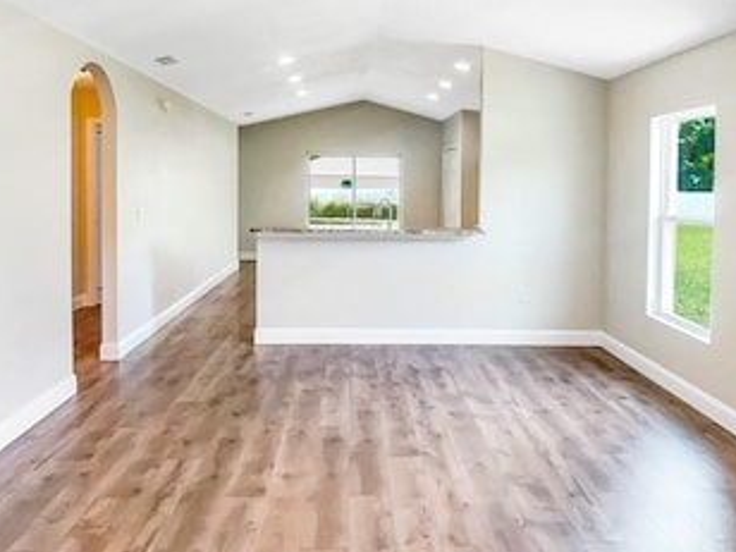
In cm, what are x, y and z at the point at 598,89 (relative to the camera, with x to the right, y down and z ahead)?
(187, -154, 604)

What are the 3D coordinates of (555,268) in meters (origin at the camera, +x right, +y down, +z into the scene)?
(1.55, -0.07, 6.23)

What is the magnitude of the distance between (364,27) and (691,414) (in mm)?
3609

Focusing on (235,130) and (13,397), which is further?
(235,130)

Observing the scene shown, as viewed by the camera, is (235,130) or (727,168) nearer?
(727,168)

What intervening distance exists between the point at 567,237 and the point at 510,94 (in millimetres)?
1281

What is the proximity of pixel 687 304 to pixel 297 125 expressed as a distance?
7712mm

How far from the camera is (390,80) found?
8.49m

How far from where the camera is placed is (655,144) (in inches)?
207

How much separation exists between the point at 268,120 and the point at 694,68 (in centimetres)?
783

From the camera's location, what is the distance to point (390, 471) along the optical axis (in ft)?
11.5

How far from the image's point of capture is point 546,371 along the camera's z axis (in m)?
5.43

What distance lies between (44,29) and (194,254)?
444cm

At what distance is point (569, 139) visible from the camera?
605 centimetres

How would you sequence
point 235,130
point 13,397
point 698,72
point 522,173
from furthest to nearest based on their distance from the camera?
1. point 235,130
2. point 522,173
3. point 698,72
4. point 13,397

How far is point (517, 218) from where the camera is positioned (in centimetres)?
613

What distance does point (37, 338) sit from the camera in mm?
4002

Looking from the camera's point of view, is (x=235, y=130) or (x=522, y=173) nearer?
(x=522, y=173)

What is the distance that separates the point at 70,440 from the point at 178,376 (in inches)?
53.2

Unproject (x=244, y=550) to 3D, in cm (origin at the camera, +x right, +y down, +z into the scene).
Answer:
(-46, 101, 271)

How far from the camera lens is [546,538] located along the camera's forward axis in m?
2.88

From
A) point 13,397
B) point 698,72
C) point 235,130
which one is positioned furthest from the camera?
point 235,130

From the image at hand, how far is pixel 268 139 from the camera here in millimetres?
11621
